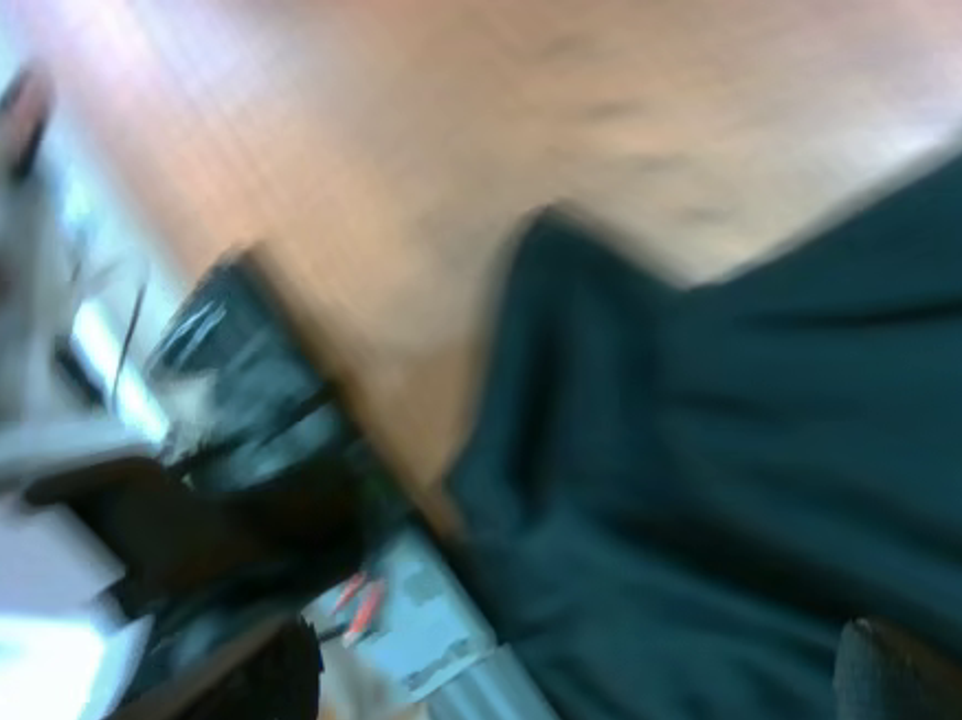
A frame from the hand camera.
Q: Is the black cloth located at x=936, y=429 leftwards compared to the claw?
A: nope
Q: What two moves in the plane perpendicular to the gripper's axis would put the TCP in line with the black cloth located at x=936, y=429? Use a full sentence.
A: To center the black cloth located at x=936, y=429 on the tool axis, the gripper moves 13.8 centimetres to the right and 5.5 centimetres down.
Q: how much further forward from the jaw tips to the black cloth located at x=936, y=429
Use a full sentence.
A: Along the gripper's pointing direction, the black cloth located at x=936, y=429 lies ahead of the fingertips by 17.2 centimetres.
